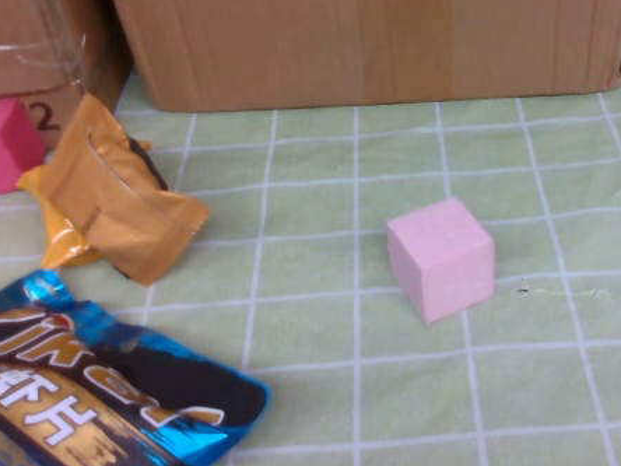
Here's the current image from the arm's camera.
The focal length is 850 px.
If you stood behind the camera looking the way it points, which hand would be on the side of the pink cube at pixel (441,248): right or left?
Answer: right
The pink cube at pixel (441,248) lands on which side, left or right, if the image is flipped top-to-bottom?
Answer: right
Does dragging the yellow snack packet at pixel (102,179) rightward take it away from the middle of the image?
Answer: no
